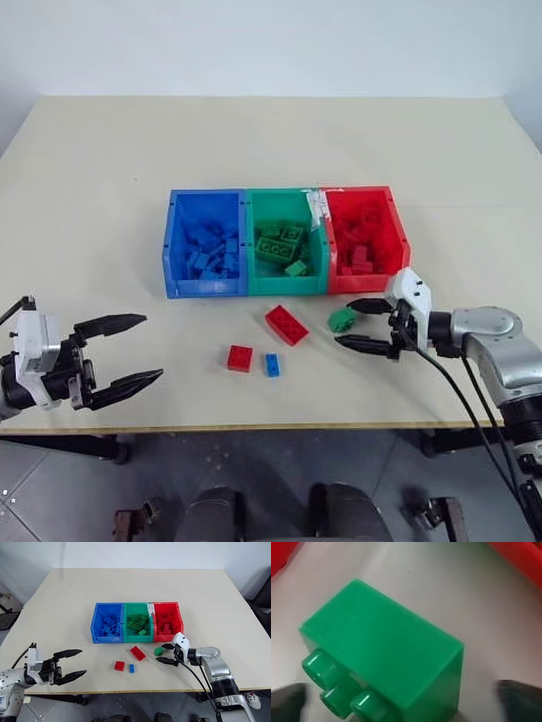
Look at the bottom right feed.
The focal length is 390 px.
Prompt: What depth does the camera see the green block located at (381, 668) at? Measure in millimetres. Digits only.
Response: 87

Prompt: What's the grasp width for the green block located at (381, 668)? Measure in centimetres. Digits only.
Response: 4.3

